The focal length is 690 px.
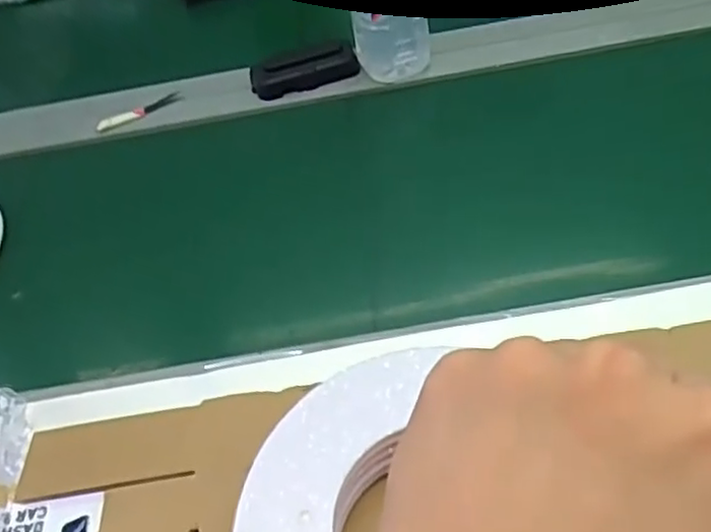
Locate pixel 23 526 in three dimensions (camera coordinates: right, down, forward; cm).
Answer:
(-19.4, 15.2, 40.3)

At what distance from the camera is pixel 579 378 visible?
162 millimetres

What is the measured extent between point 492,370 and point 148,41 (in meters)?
0.996

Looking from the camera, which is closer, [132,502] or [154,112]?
[132,502]

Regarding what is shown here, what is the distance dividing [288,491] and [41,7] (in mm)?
855

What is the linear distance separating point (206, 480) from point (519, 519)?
28.3 cm

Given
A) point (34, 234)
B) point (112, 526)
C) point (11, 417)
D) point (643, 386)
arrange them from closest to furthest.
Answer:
point (643, 386) → point (112, 526) → point (11, 417) → point (34, 234)

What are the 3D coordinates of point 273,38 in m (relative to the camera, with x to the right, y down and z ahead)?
(-0.100, -0.279, 0.842)

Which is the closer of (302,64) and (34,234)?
(34,234)

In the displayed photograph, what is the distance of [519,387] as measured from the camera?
16.8 centimetres

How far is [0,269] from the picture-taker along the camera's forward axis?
572 mm

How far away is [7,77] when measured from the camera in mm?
1062

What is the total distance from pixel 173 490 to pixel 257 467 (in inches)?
3.24

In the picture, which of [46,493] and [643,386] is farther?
[46,493]

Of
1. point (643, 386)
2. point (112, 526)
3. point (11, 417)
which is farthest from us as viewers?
point (11, 417)

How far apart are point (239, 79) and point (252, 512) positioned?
48.7 cm

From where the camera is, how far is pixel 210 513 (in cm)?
38.8

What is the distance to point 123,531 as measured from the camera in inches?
15.27

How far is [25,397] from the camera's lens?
1.513 feet

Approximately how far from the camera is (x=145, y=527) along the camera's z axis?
1.266 ft

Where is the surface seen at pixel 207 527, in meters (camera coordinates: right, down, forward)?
(-0.082, 0.145, 0.383)

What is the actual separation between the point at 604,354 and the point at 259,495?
0.224 metres

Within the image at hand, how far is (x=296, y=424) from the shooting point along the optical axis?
0.359 meters
